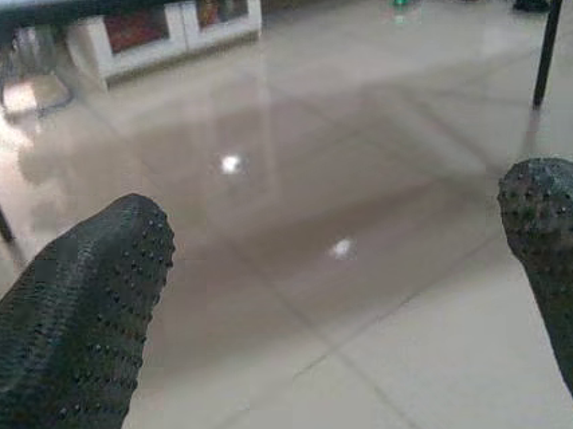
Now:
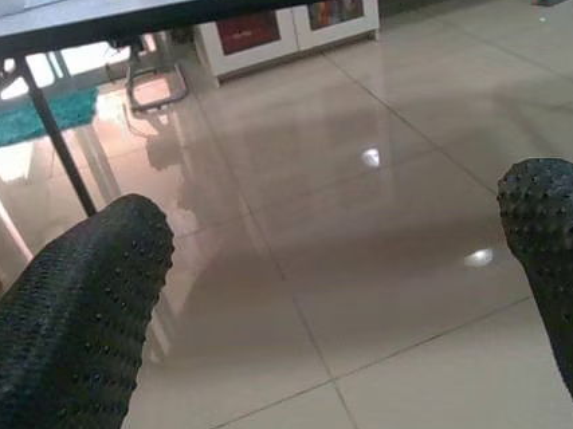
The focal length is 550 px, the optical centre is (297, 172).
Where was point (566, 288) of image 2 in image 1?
on the gripper
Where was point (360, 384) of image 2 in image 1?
[362, 345]
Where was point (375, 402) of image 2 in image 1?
[381, 359]
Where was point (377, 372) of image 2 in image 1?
[374, 332]
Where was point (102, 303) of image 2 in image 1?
on the gripper
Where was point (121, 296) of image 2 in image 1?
on the gripper
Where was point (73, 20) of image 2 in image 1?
out of view
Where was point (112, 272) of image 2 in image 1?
on the gripper
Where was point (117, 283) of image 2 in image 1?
on the gripper
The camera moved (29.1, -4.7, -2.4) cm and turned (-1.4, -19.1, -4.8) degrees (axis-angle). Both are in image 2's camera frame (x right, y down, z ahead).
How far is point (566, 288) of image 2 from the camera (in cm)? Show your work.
In image 1: it moves with the camera, so can't triangulate
Depth ≈ 7.7 cm
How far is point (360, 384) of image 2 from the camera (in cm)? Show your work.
In image 1: (362, 345)
Lens distortion: small
Corrected for the turn = (362, 345) rotated by (1.4, 19.1, 4.8) degrees = (545, 360)
Disparity in x = 545 - 360 = 185 px
Pixels from centre = 545 - 297 = 248 px
Depth = (focal length · move right - pixels from centre · move ahead) / disparity = (550 · 29.1 - 248 · (-2.4)) / 185 = (16005 - (-595.2)) / 185 = 16600.2 / 185 = 89.7 cm
